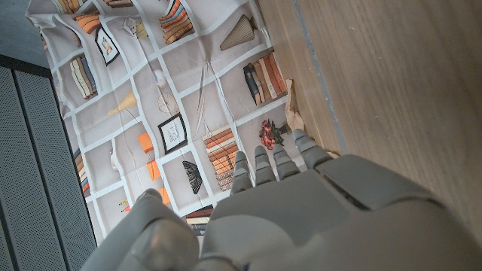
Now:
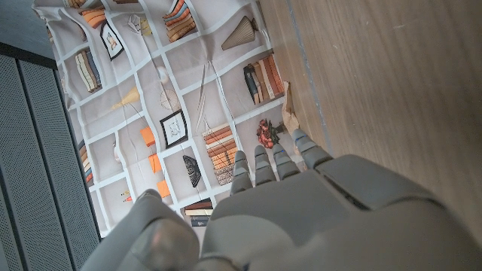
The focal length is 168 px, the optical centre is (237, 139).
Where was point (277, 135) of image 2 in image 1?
[281, 136]
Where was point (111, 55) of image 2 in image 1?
[106, 60]
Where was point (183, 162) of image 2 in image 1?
[183, 168]
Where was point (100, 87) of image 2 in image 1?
[96, 93]
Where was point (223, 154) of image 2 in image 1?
[225, 158]
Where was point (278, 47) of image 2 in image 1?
[279, 43]
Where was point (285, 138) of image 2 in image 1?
[289, 138]
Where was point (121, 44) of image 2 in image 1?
[117, 49]
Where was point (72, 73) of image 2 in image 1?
[67, 80]
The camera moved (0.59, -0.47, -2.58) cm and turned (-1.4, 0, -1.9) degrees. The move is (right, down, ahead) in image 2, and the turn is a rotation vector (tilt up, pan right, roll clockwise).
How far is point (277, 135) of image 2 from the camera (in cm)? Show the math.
In image 1: (281, 136)
Lens distortion: small
Without the rotation = (281, 136) rotated by (1.4, 0, 1.9) degrees = (281, 133)
Disparity in x = 281 − 277 = 4 px, too small to triangulate
Estimated depth ≈ 56.0 cm
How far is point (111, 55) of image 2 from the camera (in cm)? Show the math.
In image 1: (106, 60)
Lens distortion: small, but non-square pixels can throw off triangulation
Estimated depth ≈ 67.3 cm
